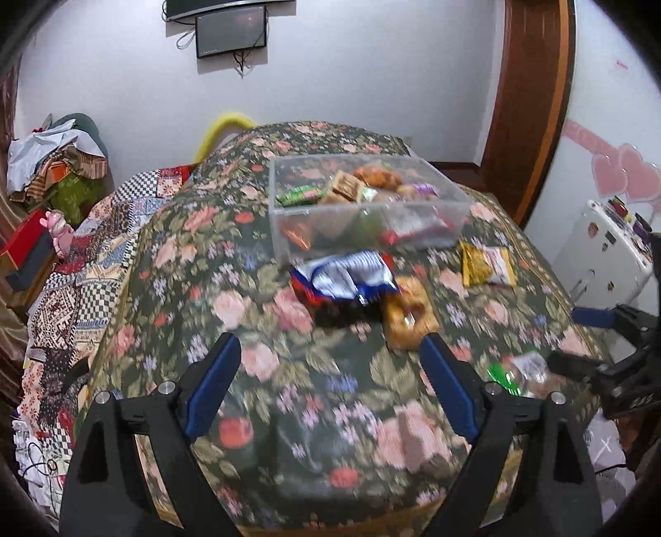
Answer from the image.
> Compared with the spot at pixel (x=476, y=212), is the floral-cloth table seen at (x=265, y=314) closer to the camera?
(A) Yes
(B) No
A
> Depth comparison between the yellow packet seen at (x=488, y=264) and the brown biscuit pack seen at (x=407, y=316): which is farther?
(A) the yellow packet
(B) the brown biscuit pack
A
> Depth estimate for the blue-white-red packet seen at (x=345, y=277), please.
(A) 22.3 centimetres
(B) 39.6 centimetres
A
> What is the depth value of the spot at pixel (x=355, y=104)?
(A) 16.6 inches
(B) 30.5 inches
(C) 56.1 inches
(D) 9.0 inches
C
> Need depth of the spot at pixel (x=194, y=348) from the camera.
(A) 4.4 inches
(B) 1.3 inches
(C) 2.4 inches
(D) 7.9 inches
D
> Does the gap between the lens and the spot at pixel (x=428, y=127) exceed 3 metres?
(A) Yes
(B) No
B
